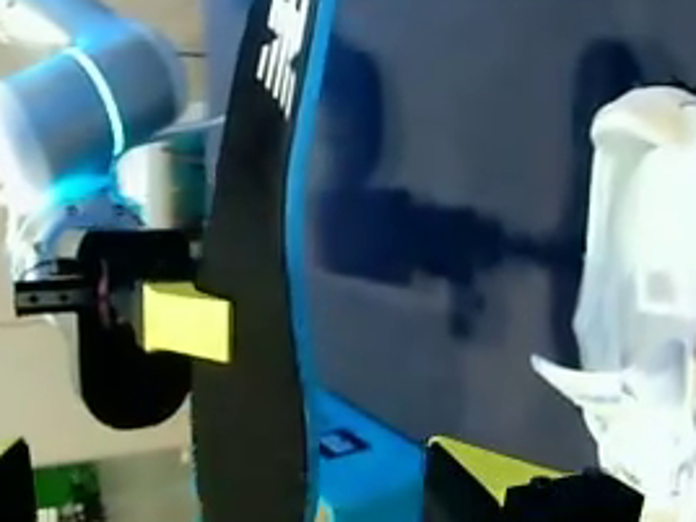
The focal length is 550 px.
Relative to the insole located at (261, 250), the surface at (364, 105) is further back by 42 cm.
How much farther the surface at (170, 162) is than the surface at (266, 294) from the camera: 163 cm.
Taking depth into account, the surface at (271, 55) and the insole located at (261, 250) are 7 cm apart.
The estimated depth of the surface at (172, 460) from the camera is 411 cm.
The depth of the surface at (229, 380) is 19 cm.
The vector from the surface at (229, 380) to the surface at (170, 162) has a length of 175 cm.
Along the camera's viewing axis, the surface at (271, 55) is 17 cm out.
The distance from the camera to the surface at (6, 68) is 170 cm.
